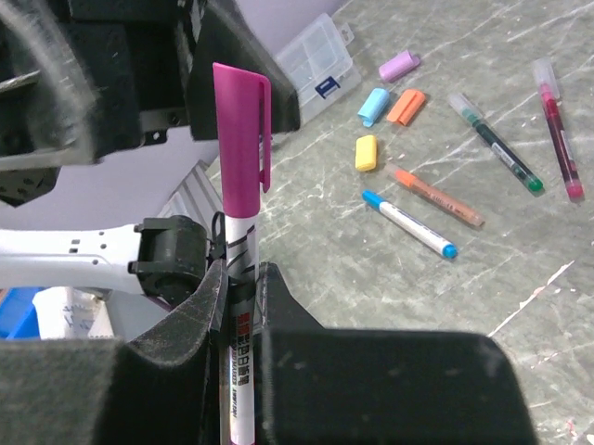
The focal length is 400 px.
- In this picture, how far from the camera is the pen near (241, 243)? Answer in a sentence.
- From the lens, the pen near (241, 243) is about 11.8 centimeters away.
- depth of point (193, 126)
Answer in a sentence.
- The distance from the camera to point (193, 126) is 17.5 centimeters.
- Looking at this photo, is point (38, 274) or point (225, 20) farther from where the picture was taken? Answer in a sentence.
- Of point (38, 274) and point (225, 20), the more distant from the viewpoint is point (38, 274).
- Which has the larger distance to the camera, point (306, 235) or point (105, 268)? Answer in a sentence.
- Of point (306, 235) and point (105, 268), the one sitting further away is point (306, 235).
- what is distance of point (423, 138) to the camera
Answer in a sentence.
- The camera sees point (423, 138) at a depth of 44.0 centimeters.
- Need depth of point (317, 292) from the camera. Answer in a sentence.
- The camera sees point (317, 292) at a depth of 44.4 centimeters.
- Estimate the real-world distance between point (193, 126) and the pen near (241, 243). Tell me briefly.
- Straight-line distance, point (193, 126) to the pen near (241, 243): 8.0 centimeters.
